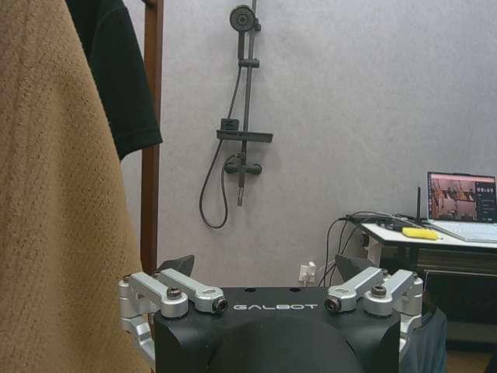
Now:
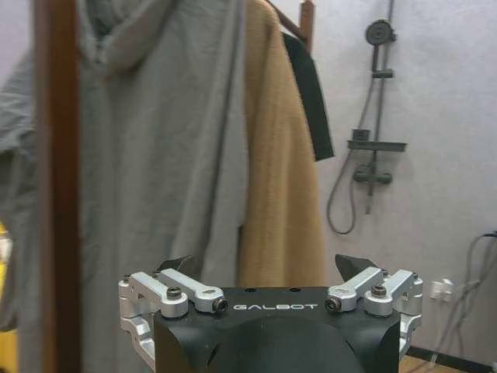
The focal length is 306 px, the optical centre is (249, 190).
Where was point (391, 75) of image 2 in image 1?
[258, 65]
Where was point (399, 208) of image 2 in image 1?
[269, 198]
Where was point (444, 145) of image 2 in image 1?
[305, 137]
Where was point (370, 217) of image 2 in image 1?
[241, 208]
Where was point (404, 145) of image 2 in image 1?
[272, 136]
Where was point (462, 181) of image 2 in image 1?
[321, 170]
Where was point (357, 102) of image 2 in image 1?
[226, 91]
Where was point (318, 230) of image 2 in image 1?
[126, 248]
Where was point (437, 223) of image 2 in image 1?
[302, 210]
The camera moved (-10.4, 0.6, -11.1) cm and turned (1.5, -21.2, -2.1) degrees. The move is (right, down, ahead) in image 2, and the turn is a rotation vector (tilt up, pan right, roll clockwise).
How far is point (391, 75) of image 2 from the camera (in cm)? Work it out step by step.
Same point in image 1: (258, 65)
Lens distortion: small
With the camera's turn undone = (258, 65) rotated by (-1.5, 21.2, 2.1) degrees = (382, 67)
Shift in x = 382 - 391 = -9 px, too small to triangulate
Depth by eye ~ 152.4 cm
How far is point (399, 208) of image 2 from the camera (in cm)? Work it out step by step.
Same point in image 1: (269, 198)
Lens distortion: small
With the camera's turn undone = (269, 198) rotated by (-1.5, 21.2, 2.1) degrees = (391, 210)
Shift in x = 391 - 399 = -8 px, too small to triangulate
Depth by eye ~ 160.8 cm
